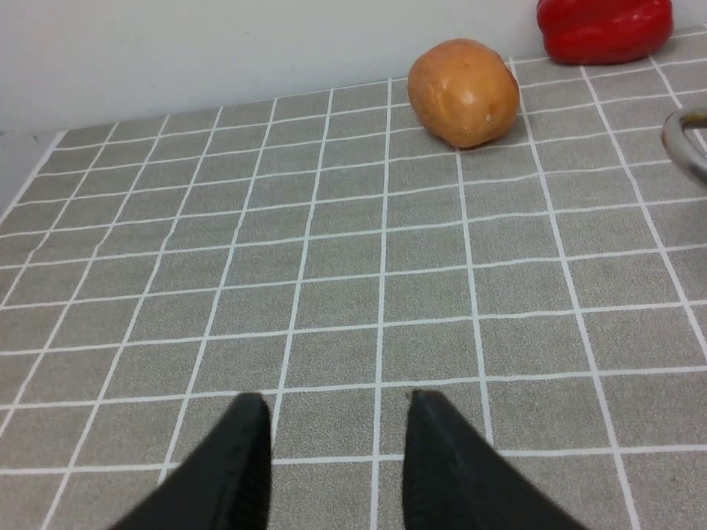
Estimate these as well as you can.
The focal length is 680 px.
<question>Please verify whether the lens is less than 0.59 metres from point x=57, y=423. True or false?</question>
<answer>true</answer>
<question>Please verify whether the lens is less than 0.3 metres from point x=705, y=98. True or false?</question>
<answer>false</answer>
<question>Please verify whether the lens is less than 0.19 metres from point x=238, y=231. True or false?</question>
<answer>false</answer>
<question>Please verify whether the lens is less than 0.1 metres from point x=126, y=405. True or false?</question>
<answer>false</answer>
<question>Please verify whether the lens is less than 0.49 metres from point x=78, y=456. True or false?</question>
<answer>true</answer>
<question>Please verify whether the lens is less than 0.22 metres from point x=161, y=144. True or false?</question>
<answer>false</answer>
